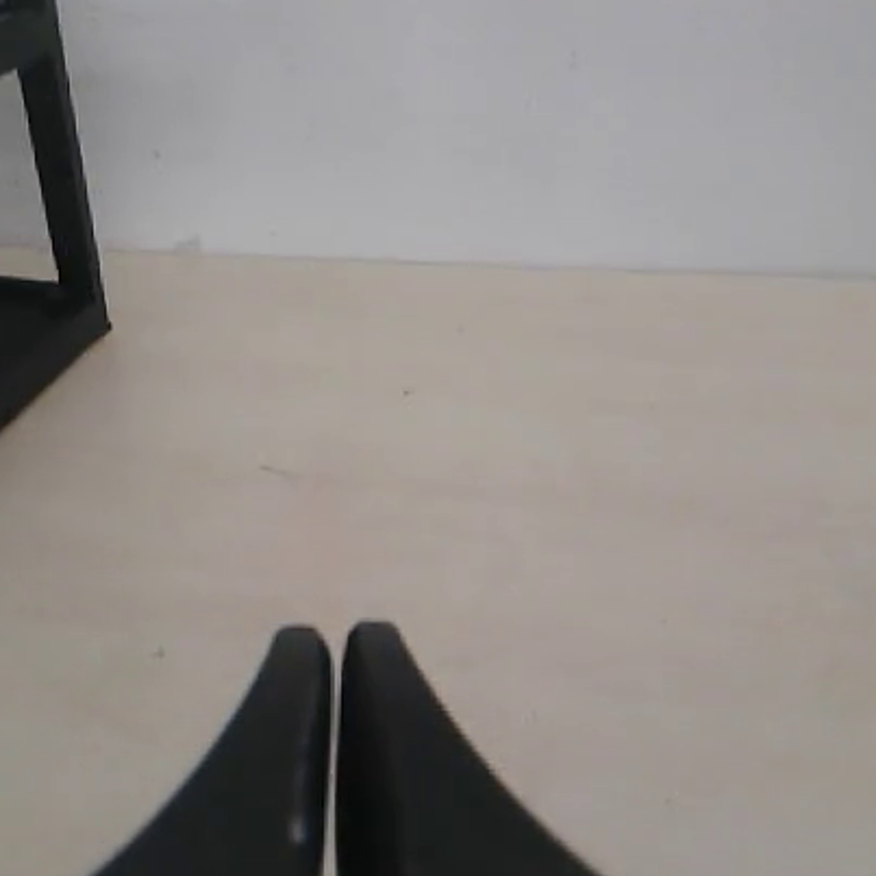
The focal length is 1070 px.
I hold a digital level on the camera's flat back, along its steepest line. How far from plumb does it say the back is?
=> approximately 33°
